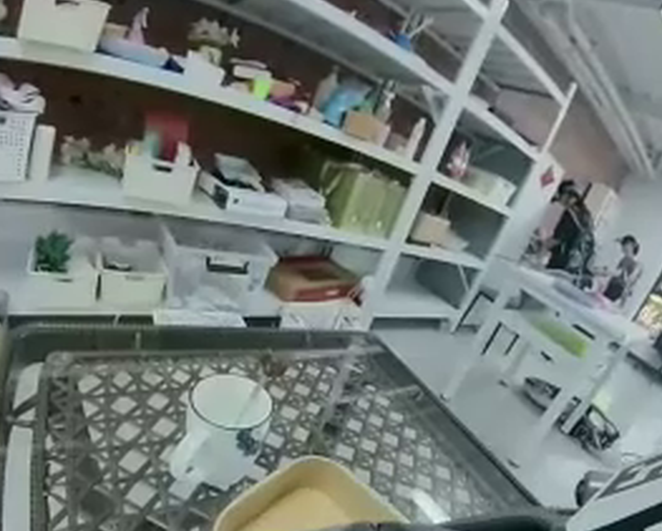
<question>what's the real distance the point at (650, 361) to the point at (509, 164)
(A) 178 centimetres (B) 379 centimetres</question>
<answer>B</answer>
<question>Which is the more faraway one, the point at (366, 265) or the point at (650, 361)?
(A) the point at (366, 265) (B) the point at (650, 361)</question>
<answer>B</answer>
<question>The point at (497, 396) vs the point at (509, 164), which is nearer the lens?
(A) the point at (509, 164) (B) the point at (497, 396)</question>
<answer>B</answer>
<question>I need the actual distance from the point at (71, 71) to the point at (124, 502), not the on-screen one.
(A) 118 centimetres (B) 76 centimetres (C) 185 centimetres (D) 288 centimetres</question>
<answer>C</answer>
